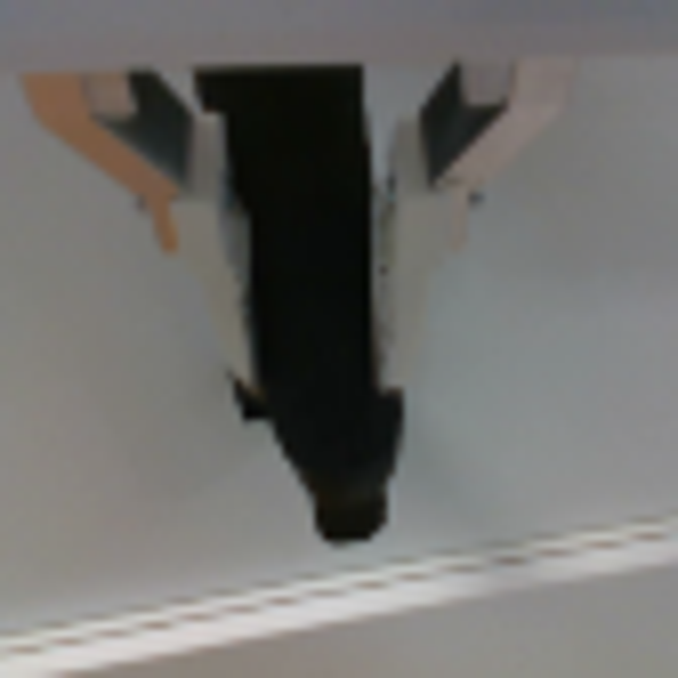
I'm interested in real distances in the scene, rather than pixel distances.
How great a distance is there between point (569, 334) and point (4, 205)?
0.20m

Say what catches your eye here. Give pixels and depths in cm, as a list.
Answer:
- pale flat door (544, 407): 33.7 cm

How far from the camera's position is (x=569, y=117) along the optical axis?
0.879 feet

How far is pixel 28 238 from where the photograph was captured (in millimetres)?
277

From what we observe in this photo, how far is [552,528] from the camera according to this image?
37.6cm

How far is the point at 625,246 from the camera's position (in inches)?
11.71

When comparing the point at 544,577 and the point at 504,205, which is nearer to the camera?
the point at 504,205

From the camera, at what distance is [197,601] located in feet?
1.26

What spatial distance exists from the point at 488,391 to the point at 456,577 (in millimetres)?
97

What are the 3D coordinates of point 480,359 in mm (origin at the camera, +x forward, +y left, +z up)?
(321, -50, -7)

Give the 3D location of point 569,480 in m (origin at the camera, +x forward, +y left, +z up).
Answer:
(0.361, -0.094, -0.059)

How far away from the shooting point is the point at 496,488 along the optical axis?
36.0cm

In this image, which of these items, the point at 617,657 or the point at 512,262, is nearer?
the point at 512,262

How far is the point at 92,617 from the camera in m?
0.39

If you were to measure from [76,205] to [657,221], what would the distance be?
0.19 m

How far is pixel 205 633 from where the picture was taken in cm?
38.5

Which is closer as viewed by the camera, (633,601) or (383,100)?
(383,100)

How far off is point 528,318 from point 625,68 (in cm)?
9.2
